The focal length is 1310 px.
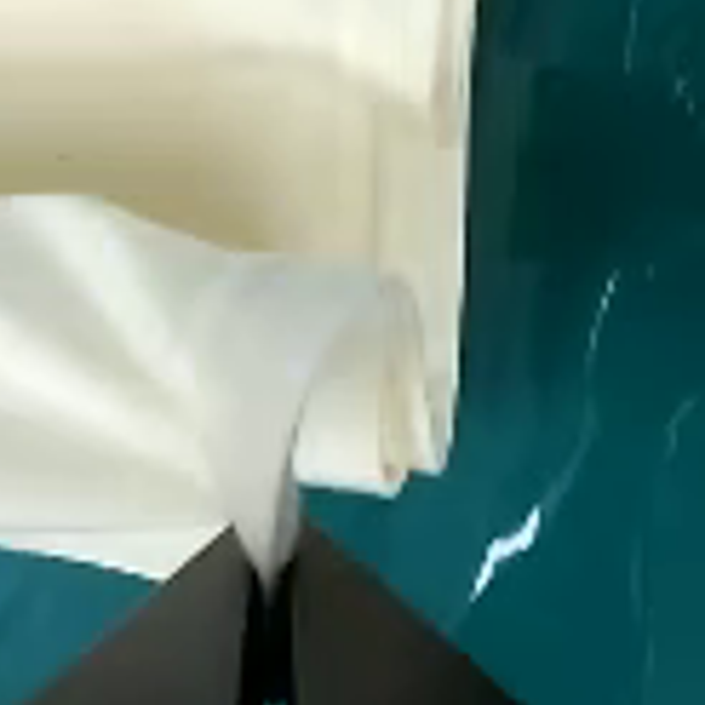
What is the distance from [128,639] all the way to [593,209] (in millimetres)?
158

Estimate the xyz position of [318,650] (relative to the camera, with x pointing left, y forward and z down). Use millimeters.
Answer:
(3, 126, 29)

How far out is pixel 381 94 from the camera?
0.248m

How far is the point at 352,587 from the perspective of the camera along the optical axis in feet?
0.460

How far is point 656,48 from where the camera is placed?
249 millimetres

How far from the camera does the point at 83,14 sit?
0.843ft

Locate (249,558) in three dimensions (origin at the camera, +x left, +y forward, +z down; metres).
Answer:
(0.012, 0.149, 0.024)

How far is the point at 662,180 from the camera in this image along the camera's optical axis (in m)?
0.255

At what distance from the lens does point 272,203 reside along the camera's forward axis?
25.4 cm

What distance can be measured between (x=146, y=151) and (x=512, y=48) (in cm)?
7.3

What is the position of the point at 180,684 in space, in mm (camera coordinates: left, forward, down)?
(15, 116, 30)

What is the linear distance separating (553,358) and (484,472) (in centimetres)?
2.8

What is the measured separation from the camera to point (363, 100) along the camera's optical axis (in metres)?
0.249

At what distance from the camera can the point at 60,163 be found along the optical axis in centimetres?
26.3

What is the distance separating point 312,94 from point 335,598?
136 mm

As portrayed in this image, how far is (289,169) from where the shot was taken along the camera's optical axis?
25.3cm

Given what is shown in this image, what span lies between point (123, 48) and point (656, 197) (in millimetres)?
107
